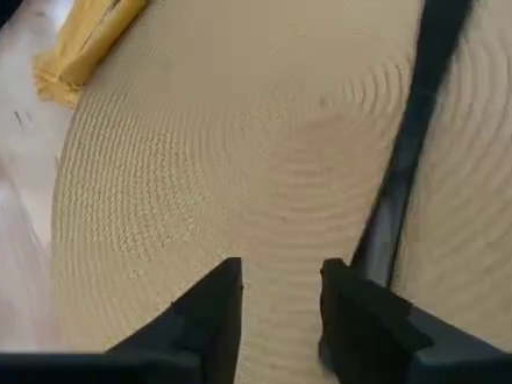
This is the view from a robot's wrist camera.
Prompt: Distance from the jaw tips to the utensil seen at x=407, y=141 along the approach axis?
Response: 2.1 inches

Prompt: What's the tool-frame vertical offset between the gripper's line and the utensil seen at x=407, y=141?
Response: up by 1.1 inches

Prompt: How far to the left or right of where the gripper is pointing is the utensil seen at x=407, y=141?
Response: right by 2.1 inches

